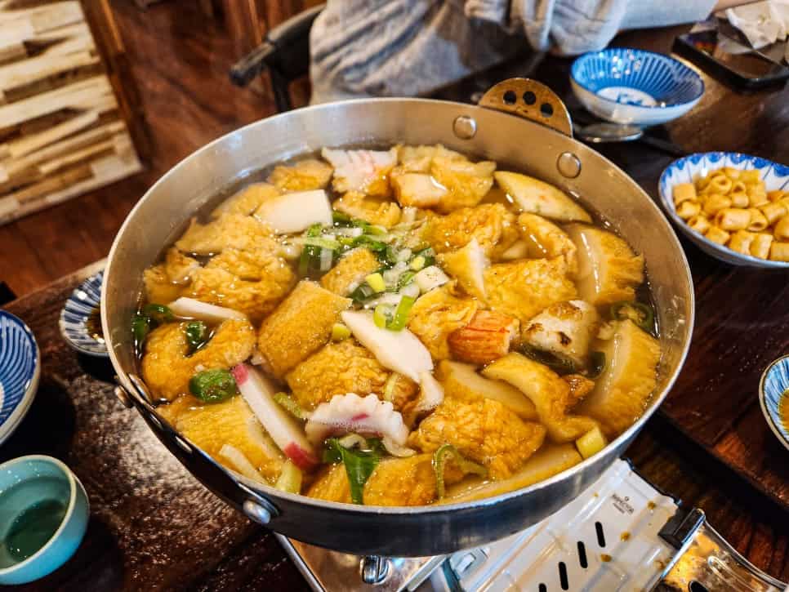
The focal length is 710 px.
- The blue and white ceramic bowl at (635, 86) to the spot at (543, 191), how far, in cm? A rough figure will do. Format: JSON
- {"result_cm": 22}
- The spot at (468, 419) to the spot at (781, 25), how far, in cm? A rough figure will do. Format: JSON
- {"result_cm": 55}
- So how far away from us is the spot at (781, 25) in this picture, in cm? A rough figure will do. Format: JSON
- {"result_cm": 65}
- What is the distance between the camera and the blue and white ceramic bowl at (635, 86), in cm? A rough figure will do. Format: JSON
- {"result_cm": 59}
